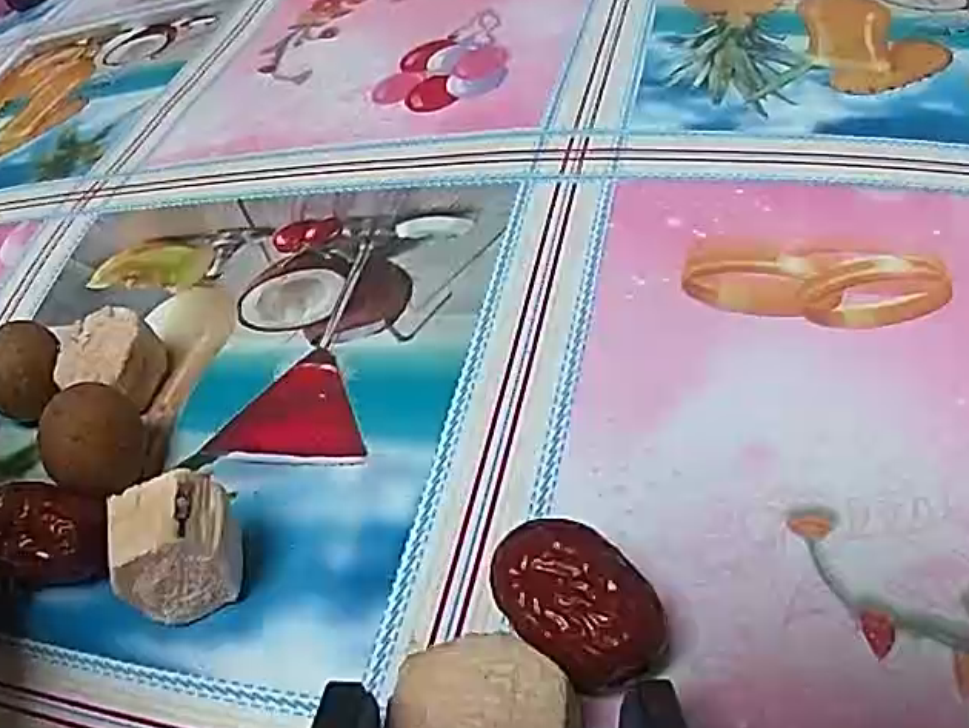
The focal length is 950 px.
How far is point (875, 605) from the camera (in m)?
0.133
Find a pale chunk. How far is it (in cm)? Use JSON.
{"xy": [488, 725], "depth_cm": 11.9}
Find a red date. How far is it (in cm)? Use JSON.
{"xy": [576, 604], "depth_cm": 12.8}
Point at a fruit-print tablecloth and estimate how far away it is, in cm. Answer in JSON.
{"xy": [895, 408], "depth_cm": 15.5}
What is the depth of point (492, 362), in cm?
18.0
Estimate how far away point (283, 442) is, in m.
0.177
